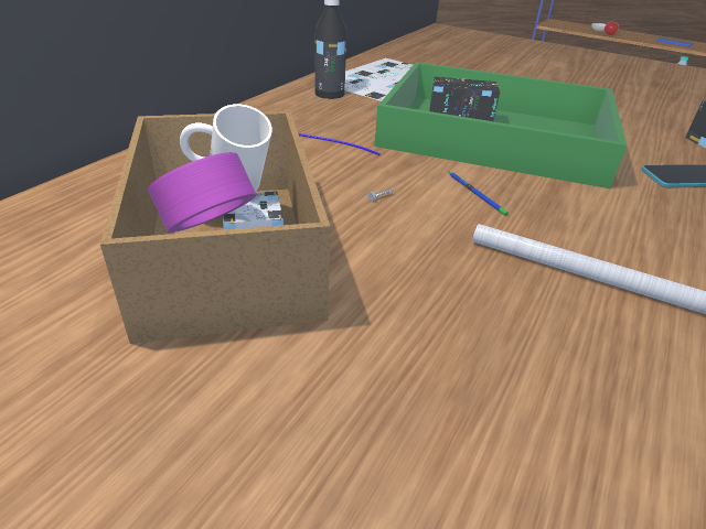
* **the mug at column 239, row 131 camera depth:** 65.1 centimeters.
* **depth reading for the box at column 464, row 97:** 96.3 centimeters.
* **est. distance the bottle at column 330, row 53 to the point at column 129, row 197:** 66.5 centimeters.
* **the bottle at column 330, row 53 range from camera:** 105.6 centimeters.
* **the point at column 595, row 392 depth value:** 48.6 centimeters.
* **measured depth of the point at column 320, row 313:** 54.0 centimeters.
